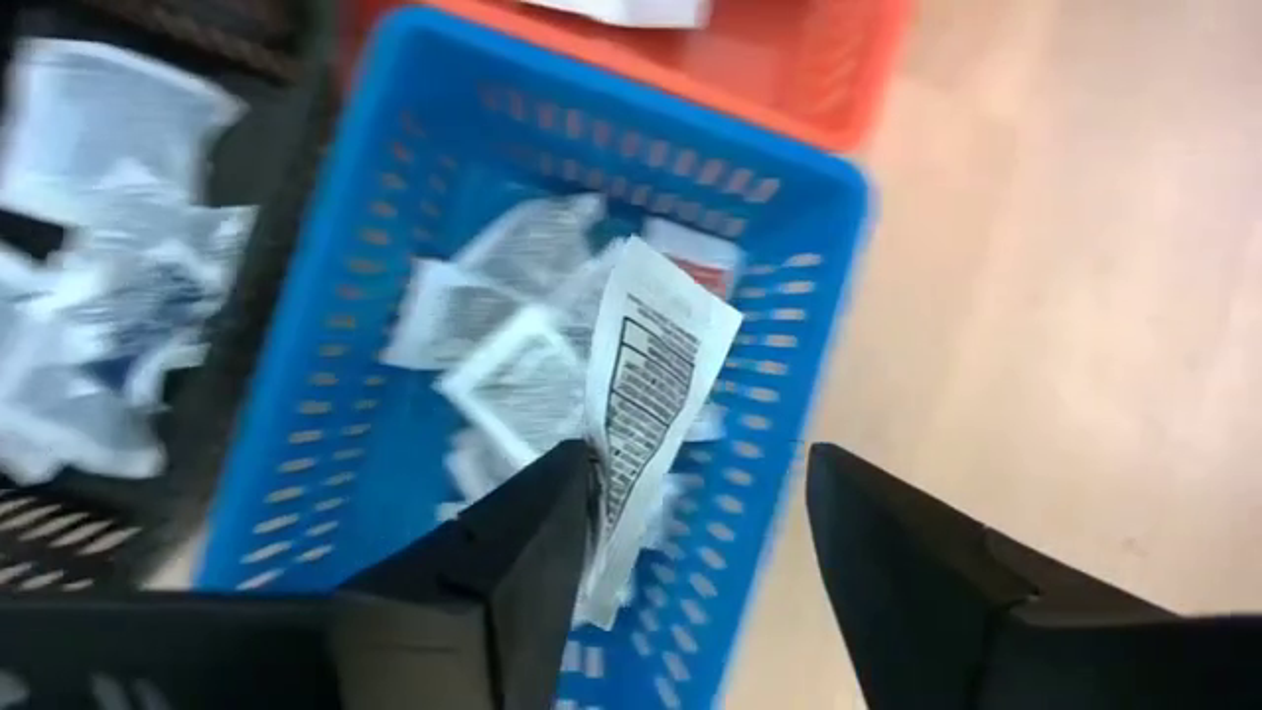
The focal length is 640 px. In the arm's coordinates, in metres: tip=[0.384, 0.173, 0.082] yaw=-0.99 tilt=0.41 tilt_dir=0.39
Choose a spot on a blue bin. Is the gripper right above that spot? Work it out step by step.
Blue bin: pixel (355, 413)
Going straight down, the gripper lands at: (649, 440)
Error right in the picture ≈ -0.078 m
Error up in the picture ≈ 0.008 m
Picture right, in the arm's axes = (cos(yaw), sin(yaw)) = (cos(-0.99), sin(-0.99)) = (0.549, -0.836)
Picture up, in the arm's axes = (-sin(yaw), cos(yaw)) = (0.836, 0.549)
Move = error right * picture right + error up * picture up = -0.078 * (0.549, -0.836) + 0.008 * (0.836, 0.549) = (-0.036, 0.070) m
New position = tip + move = (0.384, 0.173) + (-0.036, 0.070) = (0.348, 0.243) m
Distance to move = sqrt((-0.036)^2 + 0.070^2) = 0.079 m
Lined up (within 0.02 m)? 0.079 >= 0.02, so no
